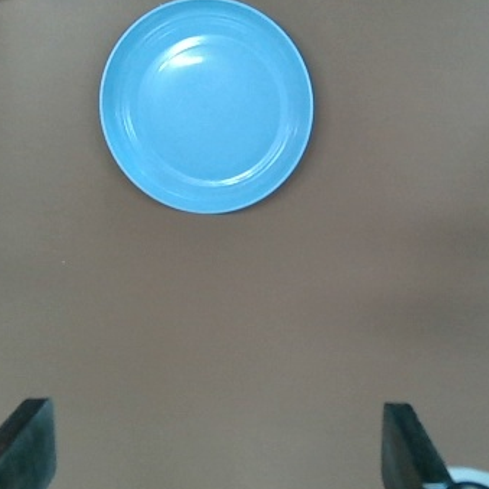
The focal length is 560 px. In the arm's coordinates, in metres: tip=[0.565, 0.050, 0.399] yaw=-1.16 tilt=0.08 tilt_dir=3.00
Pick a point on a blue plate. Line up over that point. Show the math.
Blue plate: pixel (206, 106)
Going straight down, the gripper lands at: (262, 200)
Error right in the picture ≈ -0.052 m
Error up in the picture ≈ 0.090 m
Picture right, in the arm's axes = (cos(yaw), sin(yaw)) = (cos(-1.16), sin(-1.16)) = (0.399, -0.917)
Picture up, in the arm's axes = (-sin(yaw), cos(yaw)) = (0.917, 0.399)
Move = error right × picture right + error up × picture up = -0.052 × (0.399, -0.917) + 0.090 × (0.917, 0.399) = (0.062, 0.084) m
Goal = tip + move = (0.565, 0.050) + (0.062, 0.084) = (0.627, 0.134) m
Length of the move = √(0.062² + 0.084²) = 0.104 m
Lined up before moving (within 0.02 m)? 0.104 ≥ 0.02, so no
